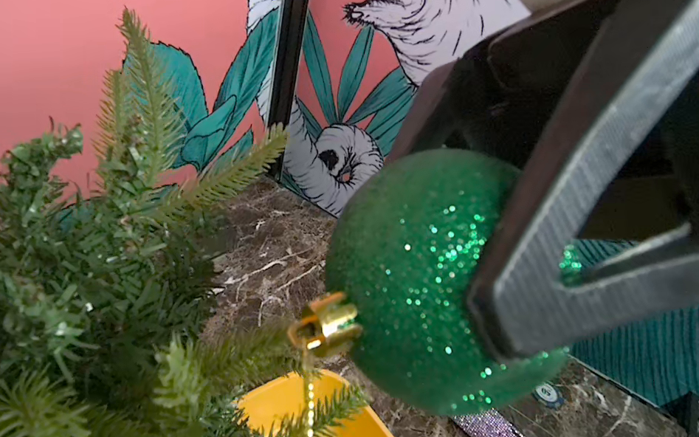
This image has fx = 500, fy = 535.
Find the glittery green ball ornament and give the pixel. (x=416, y=268)
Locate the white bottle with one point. not in this picture
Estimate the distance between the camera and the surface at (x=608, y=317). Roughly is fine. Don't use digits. ten centimetres
